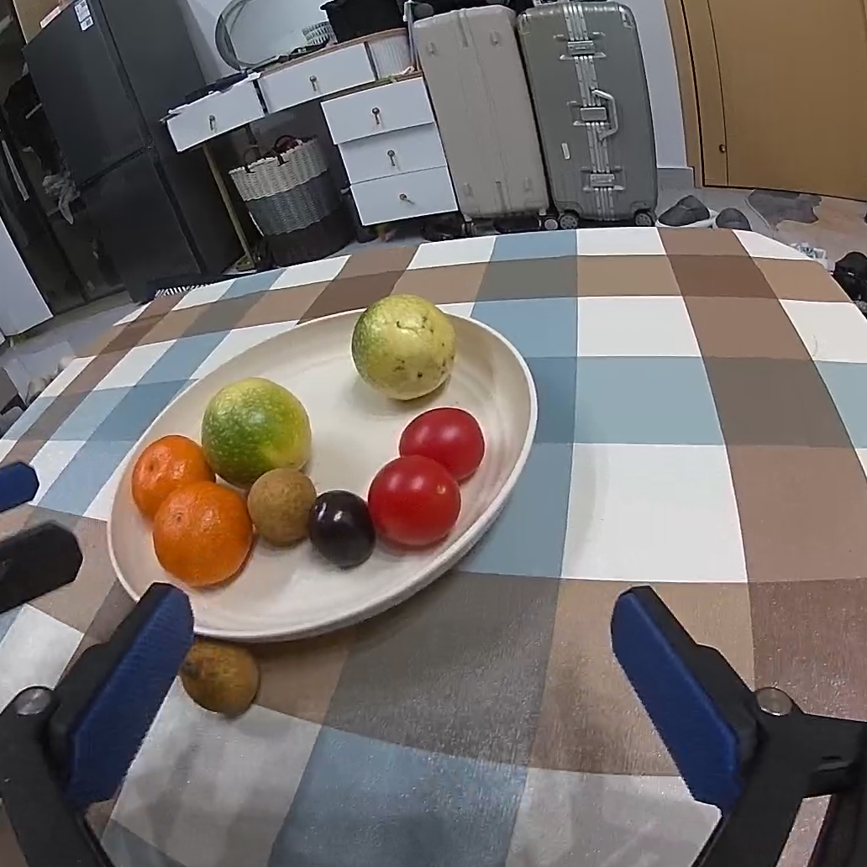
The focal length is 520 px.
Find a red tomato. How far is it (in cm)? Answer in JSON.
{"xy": [412, 494], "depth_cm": 16.8}
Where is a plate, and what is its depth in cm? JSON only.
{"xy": [286, 592], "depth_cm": 18.4}
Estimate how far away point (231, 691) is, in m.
0.145
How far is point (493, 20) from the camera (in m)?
1.055
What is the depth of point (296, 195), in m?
1.611
